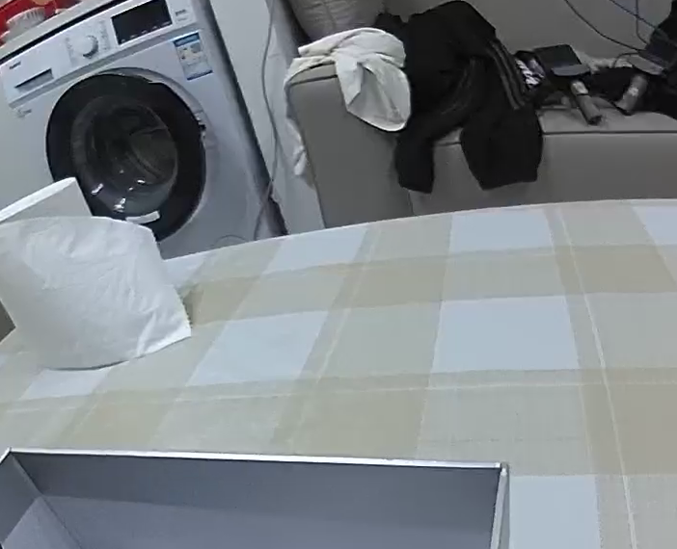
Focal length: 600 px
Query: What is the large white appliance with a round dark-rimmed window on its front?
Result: a washing machine
Query: distance camera the spot at (407, 267)
Answer in centimetres. No need to be exact.
Result: 41 cm
Query: How much more depth does the spot at (173, 221) have than the open silver box @ (245, 507), in centimetres? No need to be exact.
Result: 126 cm
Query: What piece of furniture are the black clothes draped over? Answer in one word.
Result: sofa
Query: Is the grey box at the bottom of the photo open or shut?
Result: open
Query: Depth to the spot at (508, 187), please. Answer in centimetres. No need to be exact.
Result: 111 cm
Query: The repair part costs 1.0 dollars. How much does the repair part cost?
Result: 1.0 dollars
